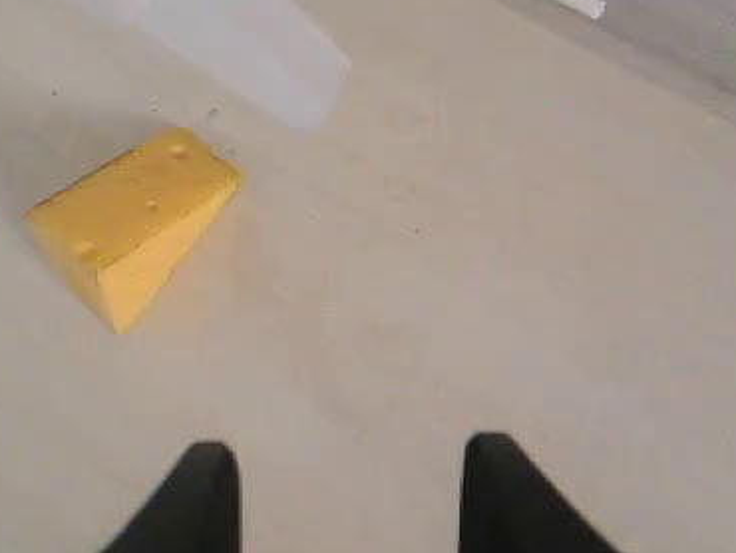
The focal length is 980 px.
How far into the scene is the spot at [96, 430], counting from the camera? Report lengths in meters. 0.326 m
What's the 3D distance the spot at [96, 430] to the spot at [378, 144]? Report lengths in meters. 0.134 m
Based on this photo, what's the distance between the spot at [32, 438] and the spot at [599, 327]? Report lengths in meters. 0.189 m
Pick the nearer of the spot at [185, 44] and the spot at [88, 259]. the spot at [88, 259]
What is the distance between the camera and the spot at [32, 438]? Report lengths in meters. 0.330 m
